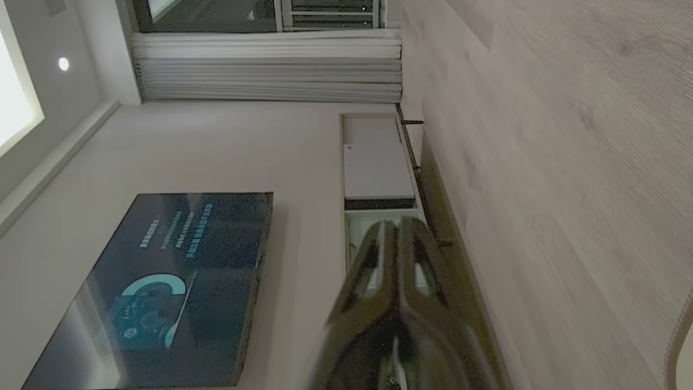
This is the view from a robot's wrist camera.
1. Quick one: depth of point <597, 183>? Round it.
95 centimeters
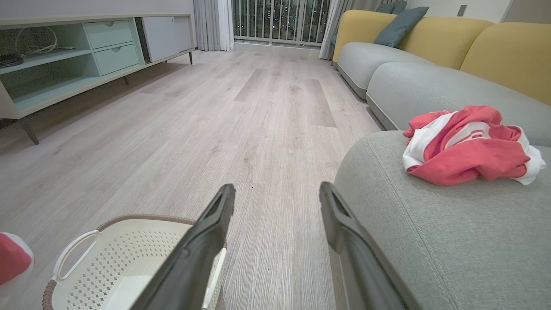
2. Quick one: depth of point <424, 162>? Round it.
34 centimeters
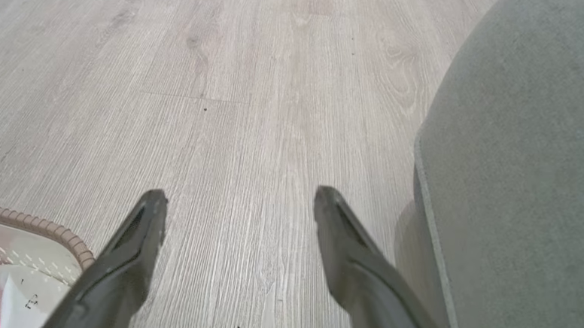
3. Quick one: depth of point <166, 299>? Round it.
40 centimeters
